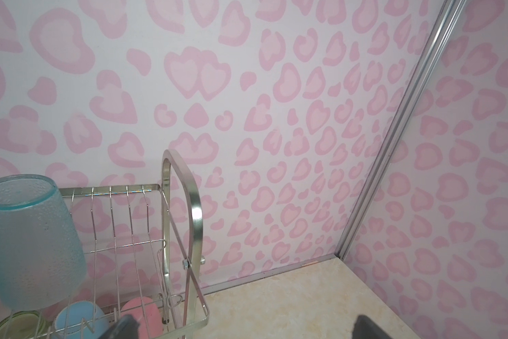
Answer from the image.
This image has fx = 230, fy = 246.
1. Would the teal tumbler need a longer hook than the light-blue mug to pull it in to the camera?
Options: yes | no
no
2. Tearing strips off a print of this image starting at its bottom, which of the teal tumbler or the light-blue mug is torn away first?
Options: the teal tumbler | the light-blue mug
the light-blue mug
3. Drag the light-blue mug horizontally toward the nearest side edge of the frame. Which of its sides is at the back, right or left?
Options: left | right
right
